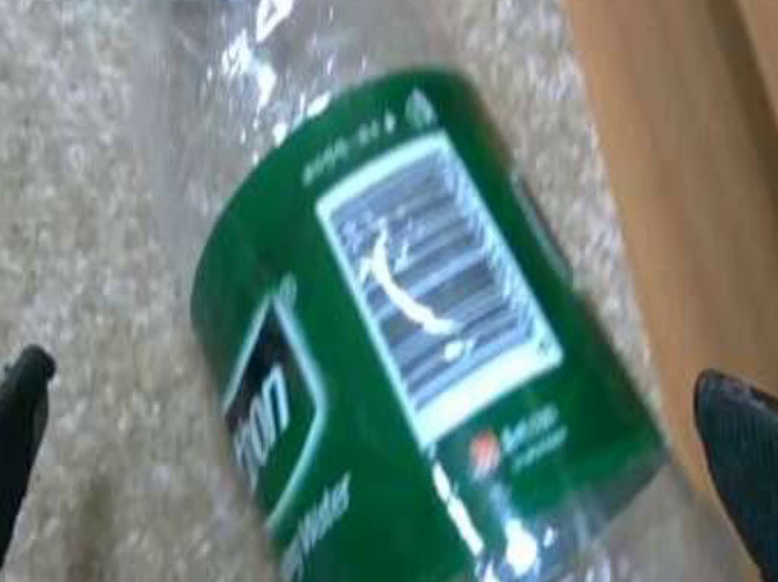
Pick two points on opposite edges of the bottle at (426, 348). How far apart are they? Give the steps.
Physical size ≈ 5.3 cm
Edges: (226, 419), (576, 295)
Size in pixels = √((576 - 226)² + (419 - 295)²) = 371 px
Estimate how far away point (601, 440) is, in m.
0.095
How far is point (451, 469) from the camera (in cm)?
9.3
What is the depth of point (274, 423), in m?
0.107
